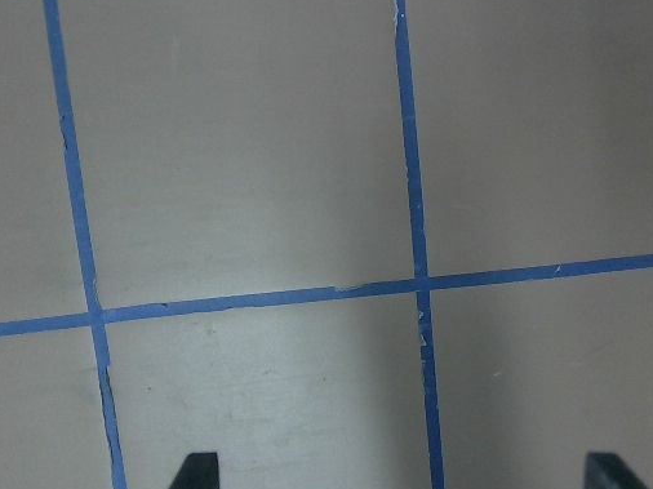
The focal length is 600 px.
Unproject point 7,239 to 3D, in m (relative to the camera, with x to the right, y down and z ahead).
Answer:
(-0.232, -0.004, 0.445)

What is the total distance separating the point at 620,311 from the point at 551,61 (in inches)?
7.63

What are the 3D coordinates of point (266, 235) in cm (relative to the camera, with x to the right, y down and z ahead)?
(-4.4, -0.7, 44.2)

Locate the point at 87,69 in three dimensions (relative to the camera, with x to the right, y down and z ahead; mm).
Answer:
(-169, -124, 431)

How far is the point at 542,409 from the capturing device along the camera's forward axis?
452mm

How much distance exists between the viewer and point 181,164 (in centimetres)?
43.7

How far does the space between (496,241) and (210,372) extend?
0.235 m

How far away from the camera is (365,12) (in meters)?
0.424

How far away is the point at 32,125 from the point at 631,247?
17.58 inches

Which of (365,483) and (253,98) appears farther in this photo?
(365,483)

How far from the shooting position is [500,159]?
0.433m

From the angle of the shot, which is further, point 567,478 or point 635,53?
point 567,478

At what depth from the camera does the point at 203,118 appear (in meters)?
0.433

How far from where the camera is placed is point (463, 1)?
16.61 inches

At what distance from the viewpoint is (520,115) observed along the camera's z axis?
429 millimetres

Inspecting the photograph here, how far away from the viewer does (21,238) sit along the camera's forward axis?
17.50 inches

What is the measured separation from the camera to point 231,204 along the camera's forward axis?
1.443ft

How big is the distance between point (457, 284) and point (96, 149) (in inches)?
11.07

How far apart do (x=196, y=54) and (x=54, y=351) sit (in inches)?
9.54
